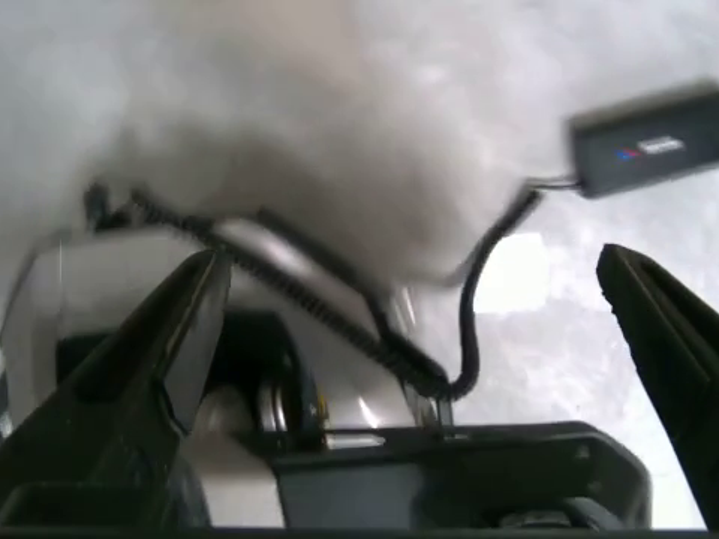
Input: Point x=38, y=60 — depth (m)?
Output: around 0.699m
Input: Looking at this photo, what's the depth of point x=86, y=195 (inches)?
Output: around 28.9in
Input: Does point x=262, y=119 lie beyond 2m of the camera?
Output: no
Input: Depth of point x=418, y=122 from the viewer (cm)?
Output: around 67.1cm
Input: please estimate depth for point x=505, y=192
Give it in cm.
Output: around 69.2cm
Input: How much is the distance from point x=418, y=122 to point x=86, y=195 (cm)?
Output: around 49.5cm
